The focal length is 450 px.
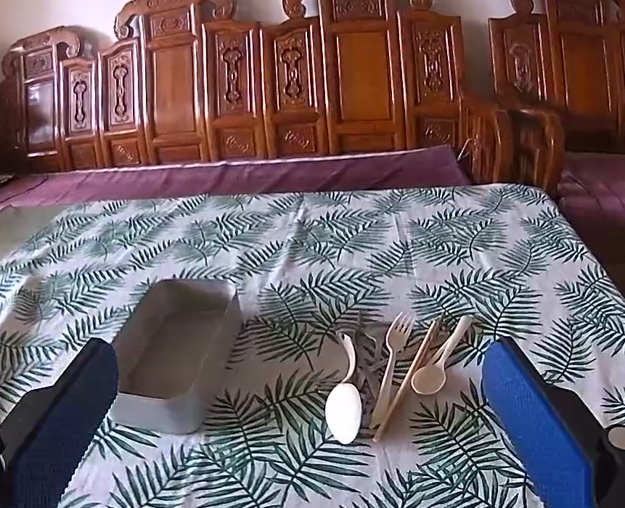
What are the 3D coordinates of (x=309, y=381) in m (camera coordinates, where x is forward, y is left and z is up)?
(0.470, 0.003, -0.138)

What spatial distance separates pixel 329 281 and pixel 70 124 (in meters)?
1.58

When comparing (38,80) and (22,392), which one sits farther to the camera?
(38,80)

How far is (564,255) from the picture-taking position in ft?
2.04

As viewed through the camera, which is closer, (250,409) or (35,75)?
(250,409)

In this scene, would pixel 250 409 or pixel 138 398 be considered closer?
pixel 138 398

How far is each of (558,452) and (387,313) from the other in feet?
1.59

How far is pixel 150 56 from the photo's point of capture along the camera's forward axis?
1518 millimetres

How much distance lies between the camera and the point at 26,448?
0.07 meters

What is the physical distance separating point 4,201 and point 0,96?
665 millimetres

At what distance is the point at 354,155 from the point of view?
1.45 metres

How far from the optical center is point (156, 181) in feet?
4.68

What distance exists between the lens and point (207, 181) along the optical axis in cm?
138.0

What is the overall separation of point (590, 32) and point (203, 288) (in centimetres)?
153.0

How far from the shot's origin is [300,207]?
0.87 meters

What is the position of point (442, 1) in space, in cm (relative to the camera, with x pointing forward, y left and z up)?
(132.3, -45.8, 86.5)

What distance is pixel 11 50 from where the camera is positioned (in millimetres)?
1593

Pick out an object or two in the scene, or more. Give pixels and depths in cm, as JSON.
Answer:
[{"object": "white spoon", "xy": [345, 408], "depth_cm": 38.0}, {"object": "grey rectangular tin", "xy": [178, 354], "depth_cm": 51.4}, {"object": "armchair", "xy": [615, 136], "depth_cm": 129.4}, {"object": "fork", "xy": [395, 345], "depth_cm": 50.2}, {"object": "small beige spoon", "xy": [434, 369], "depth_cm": 45.7}]
